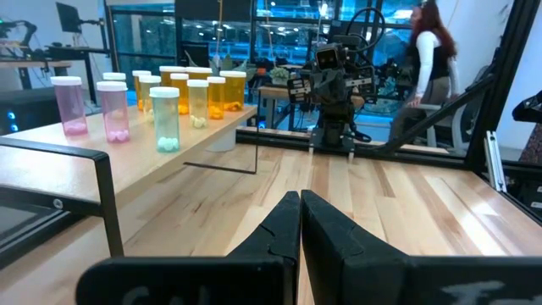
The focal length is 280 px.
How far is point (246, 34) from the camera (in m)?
3.74
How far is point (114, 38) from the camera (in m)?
3.91
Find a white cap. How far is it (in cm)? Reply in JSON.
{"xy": [166, 92], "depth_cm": 25.7}
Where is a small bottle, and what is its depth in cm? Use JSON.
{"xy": [112, 89], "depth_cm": 27.4}
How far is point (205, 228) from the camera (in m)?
0.40
